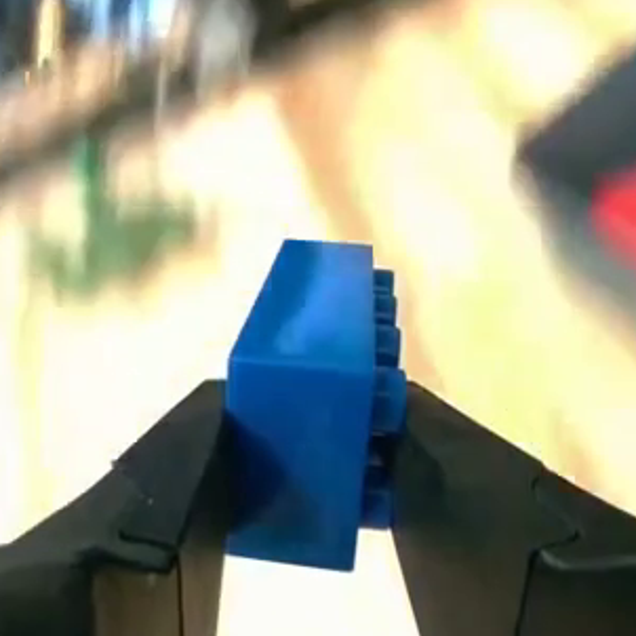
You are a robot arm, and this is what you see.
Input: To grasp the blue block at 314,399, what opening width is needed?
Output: 2.3 cm
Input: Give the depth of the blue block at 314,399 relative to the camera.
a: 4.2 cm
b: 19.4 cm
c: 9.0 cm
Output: c: 9.0 cm
